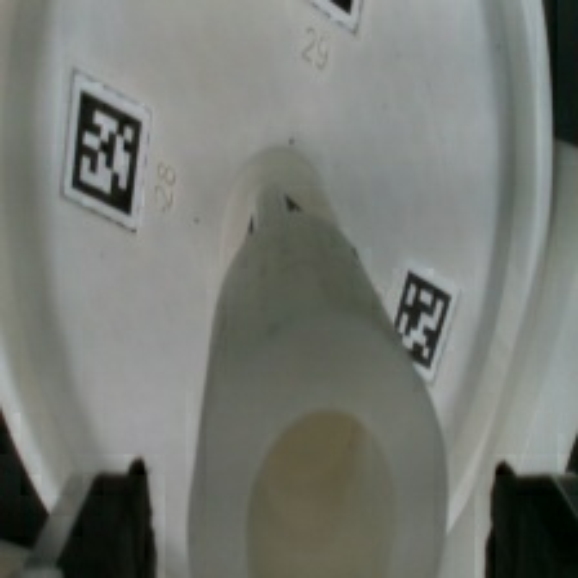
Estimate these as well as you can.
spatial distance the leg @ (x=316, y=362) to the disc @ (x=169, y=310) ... 11 centimetres
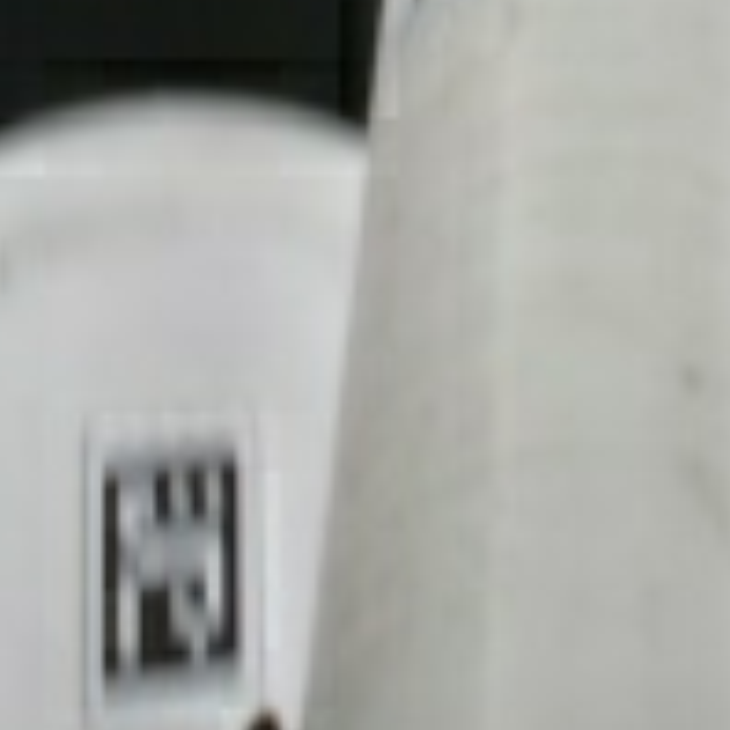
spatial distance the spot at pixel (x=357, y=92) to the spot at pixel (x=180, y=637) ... 6 centimetres
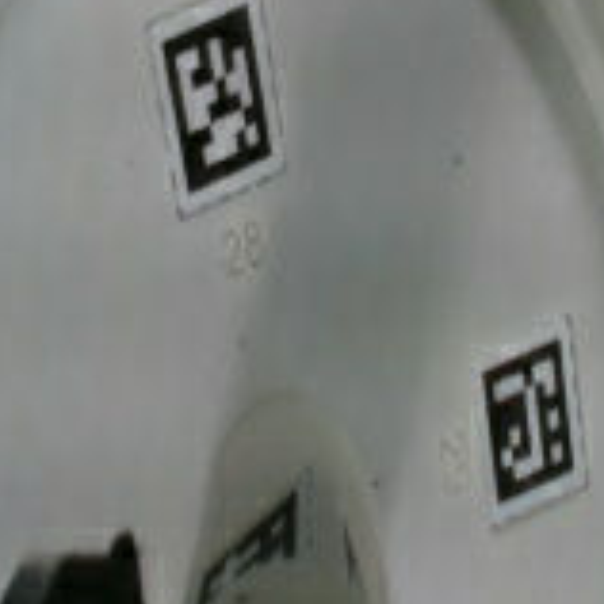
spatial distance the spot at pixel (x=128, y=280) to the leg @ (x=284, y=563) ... 7 centimetres
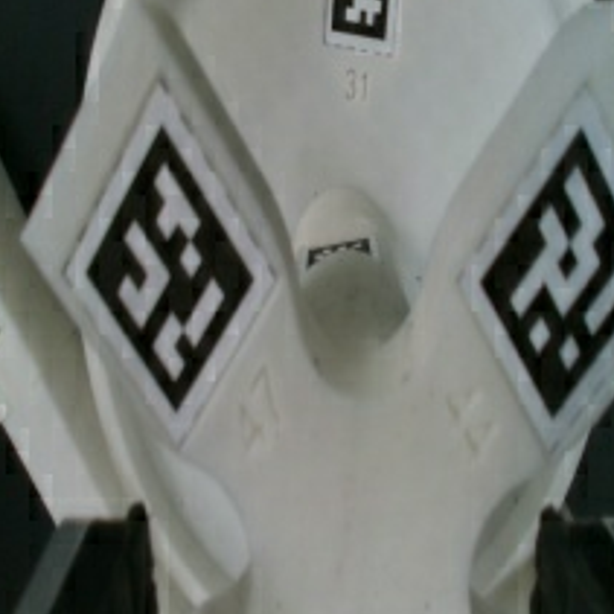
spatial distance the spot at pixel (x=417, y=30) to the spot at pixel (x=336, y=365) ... 11 centimetres
